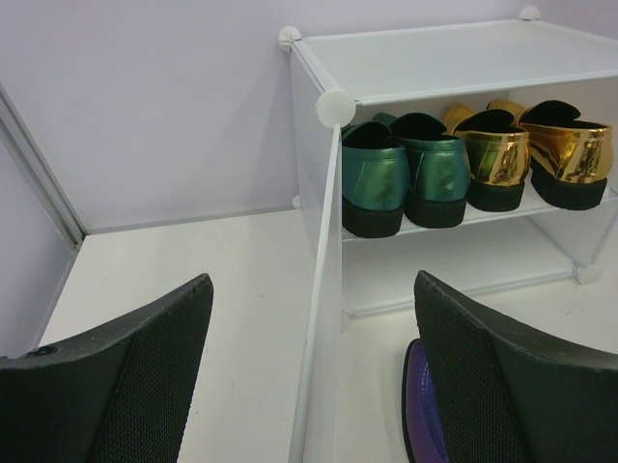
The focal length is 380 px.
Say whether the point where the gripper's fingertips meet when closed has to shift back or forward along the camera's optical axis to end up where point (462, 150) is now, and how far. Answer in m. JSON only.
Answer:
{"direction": "forward", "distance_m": 0.284}

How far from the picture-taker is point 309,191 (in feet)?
1.896

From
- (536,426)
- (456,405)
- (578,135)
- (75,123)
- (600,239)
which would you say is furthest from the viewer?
(75,123)

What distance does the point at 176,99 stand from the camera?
23.98 inches

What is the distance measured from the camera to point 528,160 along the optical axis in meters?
0.472

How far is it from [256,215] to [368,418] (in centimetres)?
42.7

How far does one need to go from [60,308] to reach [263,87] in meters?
0.477

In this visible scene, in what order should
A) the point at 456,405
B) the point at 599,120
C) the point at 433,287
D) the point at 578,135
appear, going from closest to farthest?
the point at 456,405, the point at 433,287, the point at 578,135, the point at 599,120

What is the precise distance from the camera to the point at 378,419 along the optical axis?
44.7 cm

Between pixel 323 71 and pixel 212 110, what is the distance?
0.268 metres

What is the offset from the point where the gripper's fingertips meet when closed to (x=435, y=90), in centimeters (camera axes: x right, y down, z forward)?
(12.1, -16.0, 22.5)

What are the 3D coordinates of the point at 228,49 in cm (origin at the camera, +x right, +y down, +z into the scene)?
(-13.2, -28.1, 57.6)

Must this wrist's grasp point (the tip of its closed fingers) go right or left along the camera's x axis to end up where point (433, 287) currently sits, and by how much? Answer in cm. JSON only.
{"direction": "right", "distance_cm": 4.1}

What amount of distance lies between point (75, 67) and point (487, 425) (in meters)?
0.679

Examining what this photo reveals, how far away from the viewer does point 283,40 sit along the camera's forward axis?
57.0 centimetres

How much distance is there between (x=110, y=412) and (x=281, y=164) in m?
0.658

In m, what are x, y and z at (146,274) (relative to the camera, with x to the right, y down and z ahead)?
(-0.283, 0.070, 0.634)

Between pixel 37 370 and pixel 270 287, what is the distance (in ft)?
1.798

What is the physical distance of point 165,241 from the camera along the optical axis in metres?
0.693

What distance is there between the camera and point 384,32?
584 mm

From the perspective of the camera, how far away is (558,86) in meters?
0.532

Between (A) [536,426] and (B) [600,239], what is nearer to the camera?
(A) [536,426]

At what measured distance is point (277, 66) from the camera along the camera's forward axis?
0.603 m

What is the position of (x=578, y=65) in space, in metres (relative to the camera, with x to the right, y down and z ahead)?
(0.293, -0.186, 0.416)

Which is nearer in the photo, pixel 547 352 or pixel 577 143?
pixel 547 352

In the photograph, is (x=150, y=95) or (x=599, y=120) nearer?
(x=599, y=120)

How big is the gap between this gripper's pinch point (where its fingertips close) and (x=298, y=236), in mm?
542
